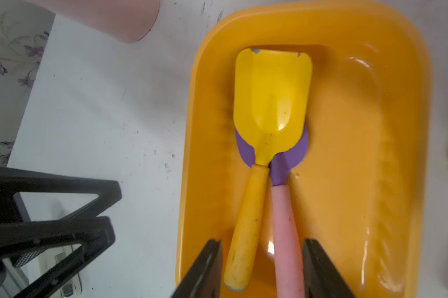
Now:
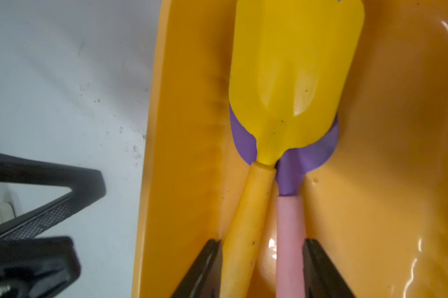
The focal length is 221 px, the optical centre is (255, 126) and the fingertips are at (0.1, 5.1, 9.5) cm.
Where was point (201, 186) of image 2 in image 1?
[217, 185]
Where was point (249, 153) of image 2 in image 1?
[250, 158]
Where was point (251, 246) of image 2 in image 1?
[254, 222]
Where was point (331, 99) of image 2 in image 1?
[300, 117]
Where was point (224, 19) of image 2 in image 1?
[228, 72]
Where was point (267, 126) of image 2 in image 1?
[261, 139]
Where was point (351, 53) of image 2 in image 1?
[306, 87]
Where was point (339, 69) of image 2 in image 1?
[301, 97]
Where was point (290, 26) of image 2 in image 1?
[267, 74]
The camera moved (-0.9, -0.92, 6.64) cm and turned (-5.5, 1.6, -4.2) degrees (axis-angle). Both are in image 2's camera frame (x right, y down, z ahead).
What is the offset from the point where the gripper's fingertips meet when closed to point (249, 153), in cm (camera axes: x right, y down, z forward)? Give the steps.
Match in image 1: (250, 158)
Lens distortion: small, but non-square pixels can throw off triangulation
Depth by eye ≈ 14.3 cm
Right of the camera = (x - centre x) · depth / focal length = (249 - 255) · 14.3 / 221 = -0.4 cm
Down from the camera = (y - centre y) · depth / focal length = (153 - 126) · 14.3 / 221 = 1.7 cm
From the fingertips = (right, down, depth) - fingertips = (-0.4, 1.7, 14.3) - (0.1, 5.1, 9.5) = (-0.5, -3.4, 4.8) cm
Between the fingers? no
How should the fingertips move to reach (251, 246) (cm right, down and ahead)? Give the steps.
Match in image 1: (254, 222)
Lens distortion: small
Without the rotation = (254, 222) rotated by (5.5, -1.6, 4.2) degrees = (242, 197)
Shift in y = 197 - 246 = -49 px
Pixels from centre = 197 - 126 = 71 px
Depth = (focal length · move down - pixels from centre · move ahead) / shift = (221 · (-0.92) - 71 · 6.64) / (-49) = (-203.32 - 471.44) / (-49) = -674.76 / (-49) = 13.8 cm
Right of the camera ≈ -0.3 cm
Down from the camera ≈ 7.0 cm
From the fingertips = (right, down, depth) - fingertips = (-0.3, 7.0, 13.8) - (0.1, 5.1, 9.5) = (-0.4, 1.9, 4.3) cm
Between the fingers? no
